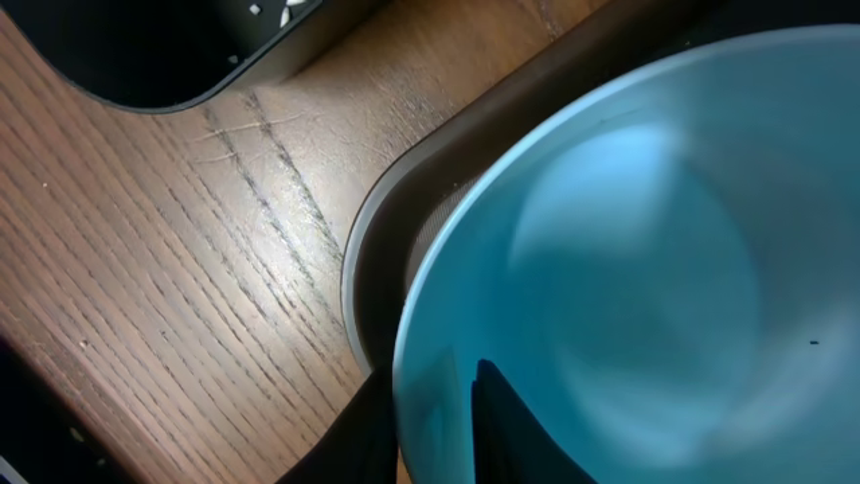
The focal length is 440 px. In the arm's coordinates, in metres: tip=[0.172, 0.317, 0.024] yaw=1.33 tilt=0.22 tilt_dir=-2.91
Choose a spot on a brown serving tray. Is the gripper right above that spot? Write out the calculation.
Brown serving tray: at (637, 31)
Spot straight below the gripper: (425, 400)
Error right in the image: about 0.044 m
Error up in the image: about 0.078 m
Image right, in the arm's axes = (cos(yaw), sin(yaw)) = (cos(1.33), sin(1.33)) = (0.238, 0.971)
Image up, in the arm's axes = (-sin(yaw), cos(yaw)) = (-0.971, 0.238)
Move = error right * image right + error up * image up = 0.044 * (0.238, 0.971) + 0.078 * (-0.971, 0.238) = (-0.065, 0.061) m
New position = tip + move = (0.172, 0.317) + (-0.065, 0.061) = (0.107, 0.378) m
Distance to move = sqrt((-0.065)^2 + 0.061^2) = 0.089 m
Lined up (within 0.02 m)? 0.089 >= 0.02, so no
